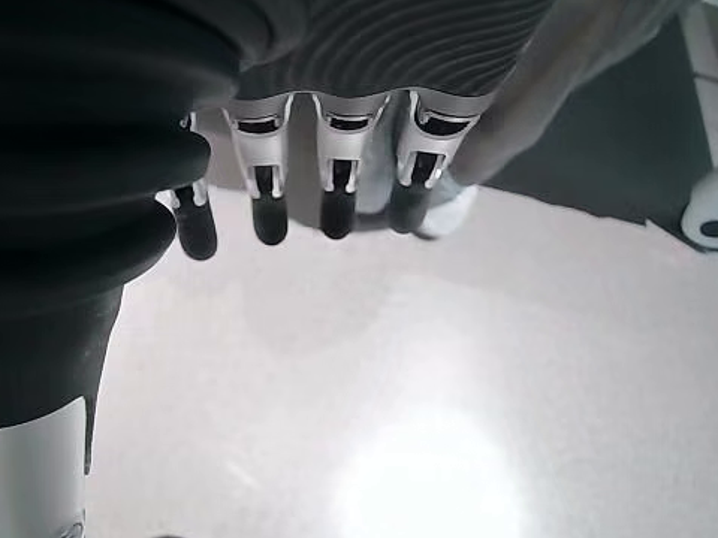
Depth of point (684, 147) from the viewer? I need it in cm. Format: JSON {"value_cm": 113}
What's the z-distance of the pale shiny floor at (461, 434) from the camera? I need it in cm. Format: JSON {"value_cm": 65}
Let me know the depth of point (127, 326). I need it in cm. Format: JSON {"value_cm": 62}
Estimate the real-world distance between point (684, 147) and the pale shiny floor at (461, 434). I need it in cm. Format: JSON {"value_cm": 90}
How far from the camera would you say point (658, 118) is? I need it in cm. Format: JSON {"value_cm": 115}
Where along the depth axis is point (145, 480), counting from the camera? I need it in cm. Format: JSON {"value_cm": 55}
